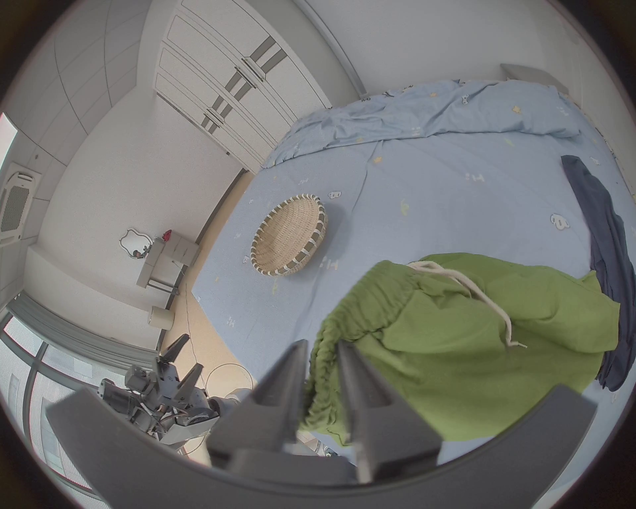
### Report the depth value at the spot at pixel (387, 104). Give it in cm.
55.6 cm

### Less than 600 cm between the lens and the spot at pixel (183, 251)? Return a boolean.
true

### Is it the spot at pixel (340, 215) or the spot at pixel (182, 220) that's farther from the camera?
the spot at pixel (182, 220)

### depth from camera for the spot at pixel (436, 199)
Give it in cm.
34.2 cm

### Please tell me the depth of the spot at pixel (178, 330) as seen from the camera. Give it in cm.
205.8 cm

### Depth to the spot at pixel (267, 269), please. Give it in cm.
49.7 cm

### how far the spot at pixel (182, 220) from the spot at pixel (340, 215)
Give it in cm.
313.5 cm

